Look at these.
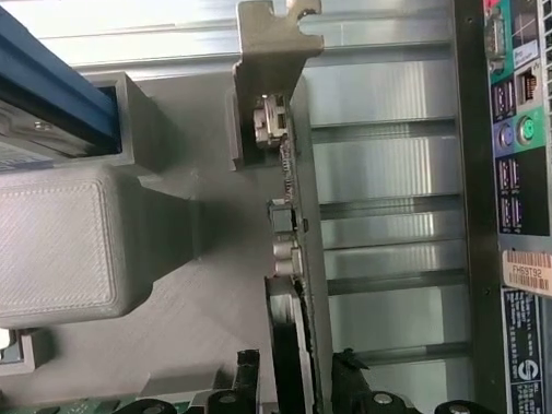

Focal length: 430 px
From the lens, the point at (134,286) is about 82 millimeters away.
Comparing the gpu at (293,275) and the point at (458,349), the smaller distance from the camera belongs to the gpu at (293,275).
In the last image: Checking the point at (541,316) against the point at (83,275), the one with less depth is the point at (83,275).
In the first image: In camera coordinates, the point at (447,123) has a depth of 227 millimeters.
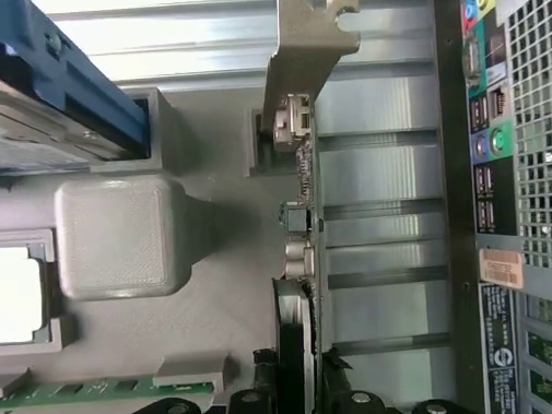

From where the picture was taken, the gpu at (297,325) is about 134 millimeters away.
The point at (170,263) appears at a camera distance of 105 millimeters.
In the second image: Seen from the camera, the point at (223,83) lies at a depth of 250 millimeters.
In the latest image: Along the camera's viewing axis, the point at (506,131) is 200 millimeters out.
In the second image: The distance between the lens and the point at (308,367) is 132 millimeters.
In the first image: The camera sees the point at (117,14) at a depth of 224 millimeters.
